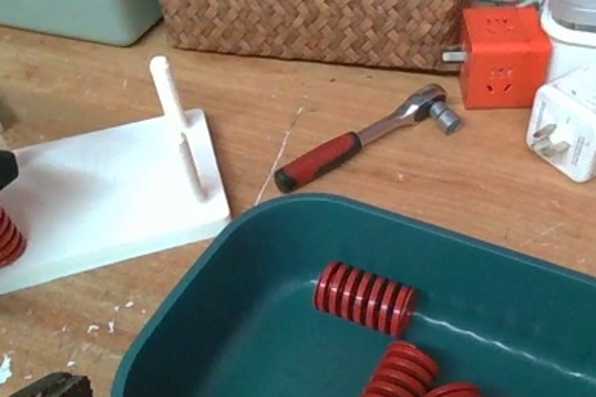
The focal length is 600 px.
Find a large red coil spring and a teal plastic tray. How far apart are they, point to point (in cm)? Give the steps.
Large red coil spring: at (377, 302), depth ≈ 32.0 cm
Teal plastic tray: at (238, 387), depth ≈ 31.2 cm
Gap across the image ≈ 8.5 cm
Depth gap = 32.0 − 31.2 = 0.8 cm
Distance = √(gap across the image² + depth gap²) = √(8.5² + 0.8²) = 8.5 cm
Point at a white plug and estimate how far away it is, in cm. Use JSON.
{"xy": [587, 112], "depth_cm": 38.5}
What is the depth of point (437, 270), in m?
0.318
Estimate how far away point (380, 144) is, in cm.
45.0
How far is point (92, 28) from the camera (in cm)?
53.0
